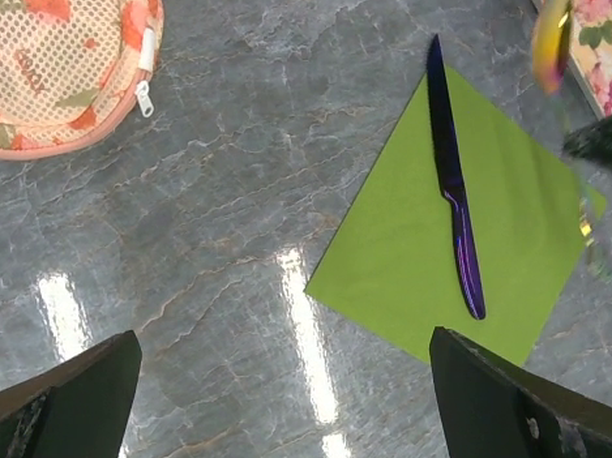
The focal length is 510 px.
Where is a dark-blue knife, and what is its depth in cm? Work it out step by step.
Pixel: (445, 146)
Edges: (429, 53), (475, 317)
Span in pixels = sqrt((475 - 429)**2 + (317 - 53)**2) = 268 px
Physical span ~ 20.3 cm
Distance = focal length * physical span / span in pixels = 510 * 20.3 / 268 = 38.6 cm
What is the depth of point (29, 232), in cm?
30.8
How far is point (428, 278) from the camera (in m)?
0.39
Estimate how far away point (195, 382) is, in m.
0.35
